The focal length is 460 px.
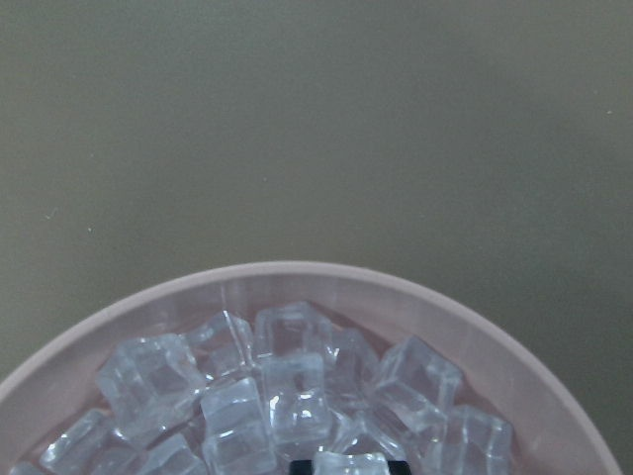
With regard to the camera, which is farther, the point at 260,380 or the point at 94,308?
the point at 94,308

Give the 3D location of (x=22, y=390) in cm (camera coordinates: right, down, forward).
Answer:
(-7.8, 4.0, 12.1)

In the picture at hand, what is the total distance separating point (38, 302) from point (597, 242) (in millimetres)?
282

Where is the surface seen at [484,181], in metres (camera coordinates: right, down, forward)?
(0.088, -0.031, 0.242)

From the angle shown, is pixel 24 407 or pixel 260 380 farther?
pixel 260 380

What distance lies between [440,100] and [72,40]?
19.3cm

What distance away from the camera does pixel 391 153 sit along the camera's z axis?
0.788ft

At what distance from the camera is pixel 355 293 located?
0.514 feet

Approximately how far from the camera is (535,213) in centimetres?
24.2

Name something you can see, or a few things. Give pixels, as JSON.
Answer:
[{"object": "ice cube", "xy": [351, 464]}]

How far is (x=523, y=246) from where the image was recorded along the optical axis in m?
0.24

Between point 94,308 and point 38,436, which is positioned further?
point 94,308

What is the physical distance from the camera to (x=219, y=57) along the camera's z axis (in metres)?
0.24

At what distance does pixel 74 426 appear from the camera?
0.15 metres

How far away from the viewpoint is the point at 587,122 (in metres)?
0.25

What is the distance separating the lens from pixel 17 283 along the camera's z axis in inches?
8.42

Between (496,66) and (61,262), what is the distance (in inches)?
9.68

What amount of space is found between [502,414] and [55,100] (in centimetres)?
24.5
